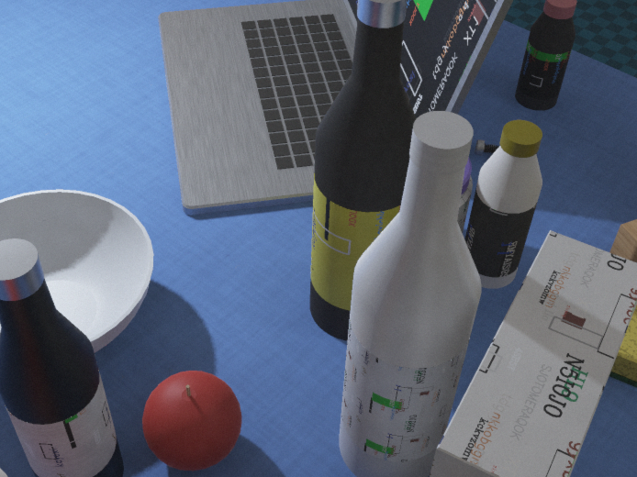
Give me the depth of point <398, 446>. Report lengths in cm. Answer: About 58.0 cm
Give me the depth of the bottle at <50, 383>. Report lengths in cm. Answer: About 50.1 cm
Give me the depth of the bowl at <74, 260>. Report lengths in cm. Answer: About 75.3 cm
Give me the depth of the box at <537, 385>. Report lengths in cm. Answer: About 42.4 cm
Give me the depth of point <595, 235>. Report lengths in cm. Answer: About 80.8 cm
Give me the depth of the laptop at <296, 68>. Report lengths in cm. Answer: About 95.6 cm
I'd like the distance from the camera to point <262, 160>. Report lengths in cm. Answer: About 84.9 cm
